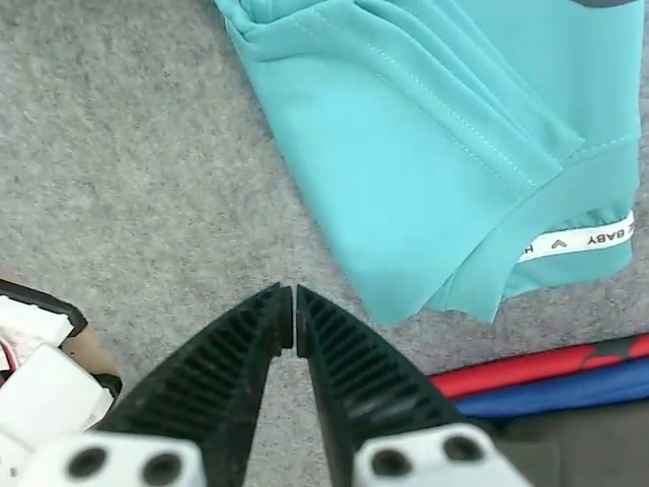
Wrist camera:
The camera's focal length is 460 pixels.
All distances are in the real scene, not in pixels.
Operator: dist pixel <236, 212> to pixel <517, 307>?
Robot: about 140 mm
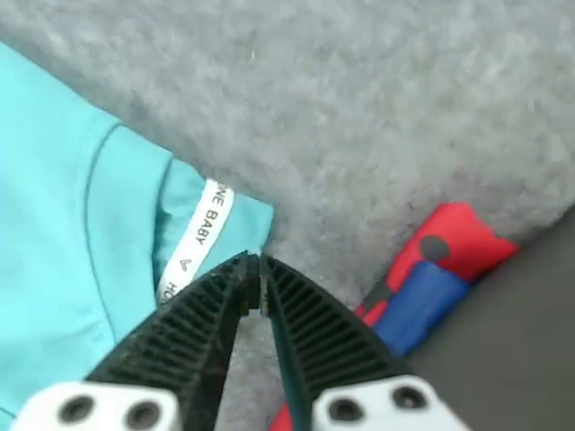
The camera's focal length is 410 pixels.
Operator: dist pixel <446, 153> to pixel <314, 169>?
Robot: about 46 mm
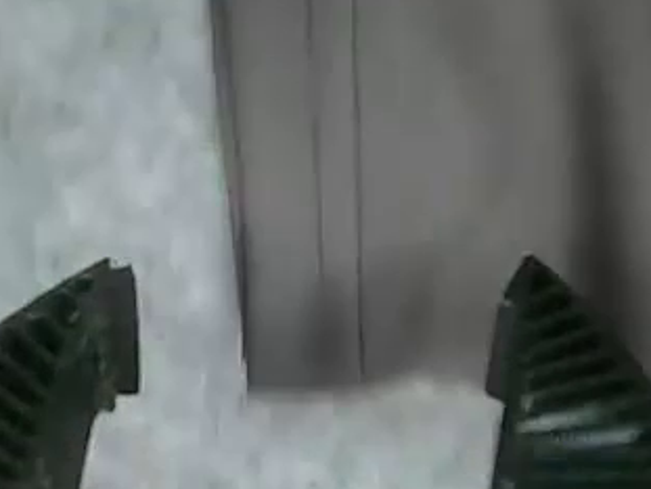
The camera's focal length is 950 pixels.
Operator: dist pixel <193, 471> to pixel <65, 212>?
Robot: about 62 mm
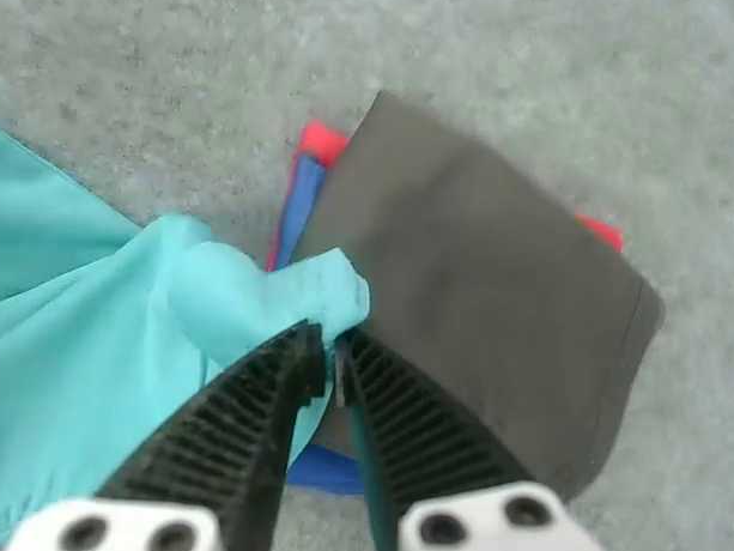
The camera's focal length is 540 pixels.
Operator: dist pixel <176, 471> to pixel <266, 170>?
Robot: about 195 mm
